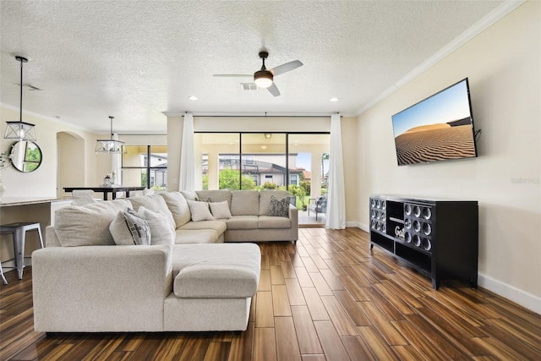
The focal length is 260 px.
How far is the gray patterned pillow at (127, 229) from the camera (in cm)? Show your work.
Edge pixels: (109, 229), (150, 229)
Physical span: about 30.7 cm
Span in the image = 150 - 109 = 41 px
Distance = focal length * physical span / span in the image = 260 * 30.7 / 41 = 194.7 cm
